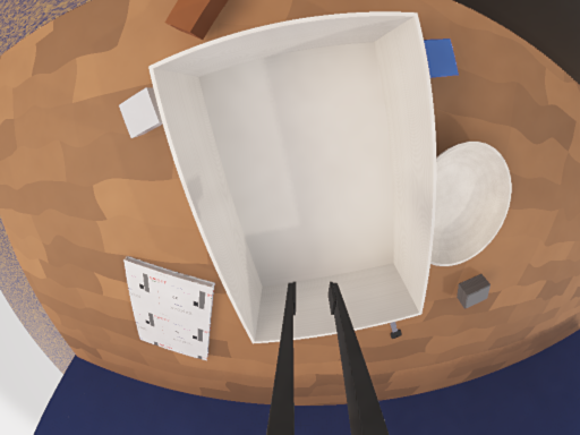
Tell me by how much the key at pixel (394, 331) is farther from the camera than the bowl at pixel (468, 201). Measure in mm. No need to be exact. Tell me briefly. Answer: Roughly 97 millimetres.
How far away does the block at pixel (142, 112) sit from the point where this was shot (mm)? No need to be exact. Tell me briefly. Answer: The camera is 185 millimetres from the block at pixel (142, 112).
Let me know how far beyond point (401, 242) point (92, 274) sits along the viewing direction. Measure in mm. No need to be exact. Tell me briefly. Answer: 64 millimetres behind.
What's the depth of the bin at pixel (309, 165) in this frame (mm)? No need to be exact. Tell me briefly. Answer: 228 millimetres from the camera.
Could you estimate how far the book at pixel (170, 307) is from the camera (mm)? No need to be exact. Tell me briefly. Answer: Depth: 306 millimetres.
Please report the distance between the lens and point (474, 300). Measure in mm. No need to be exact. Tell me briefly. Answer: 278 millimetres.
